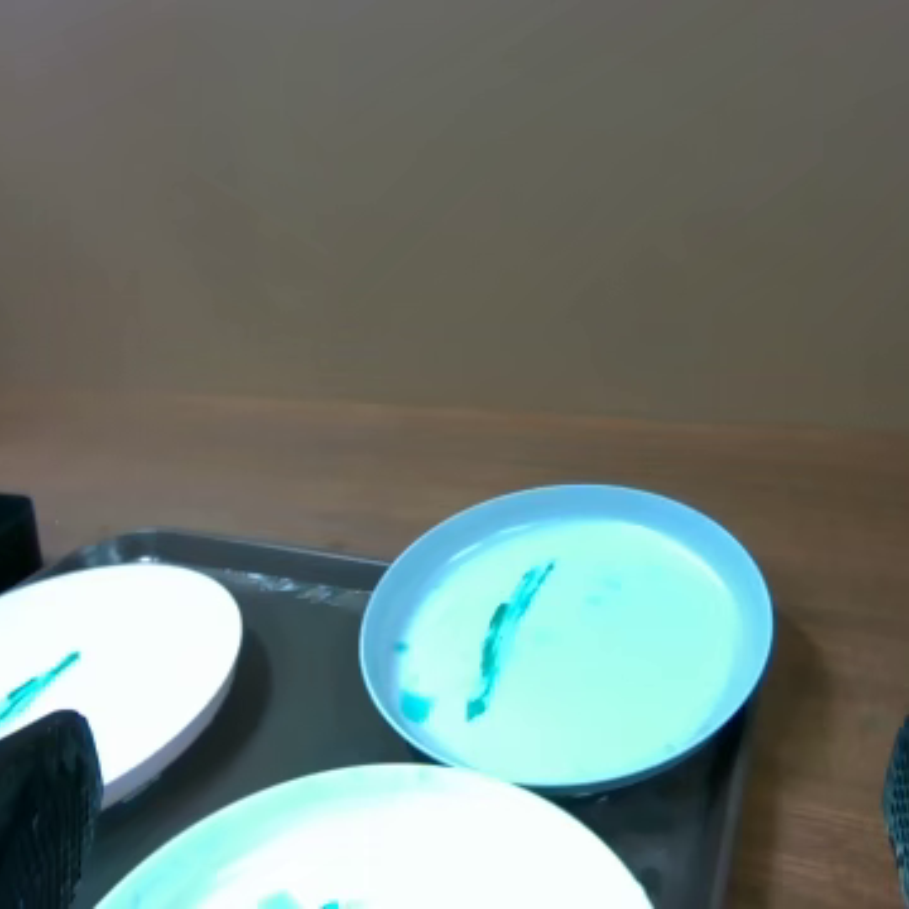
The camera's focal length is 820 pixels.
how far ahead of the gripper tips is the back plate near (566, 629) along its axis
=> Estimated 24.3 cm.
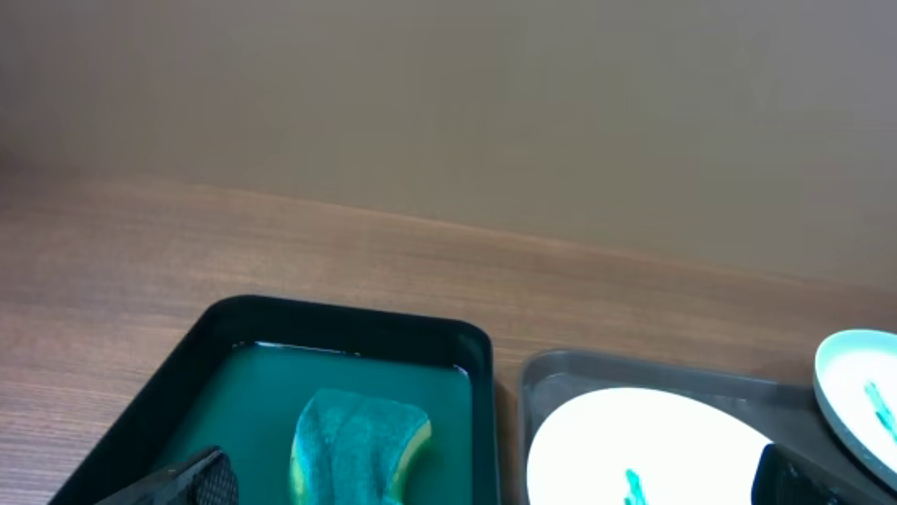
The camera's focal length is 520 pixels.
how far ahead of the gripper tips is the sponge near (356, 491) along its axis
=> Estimated 10.9 cm.
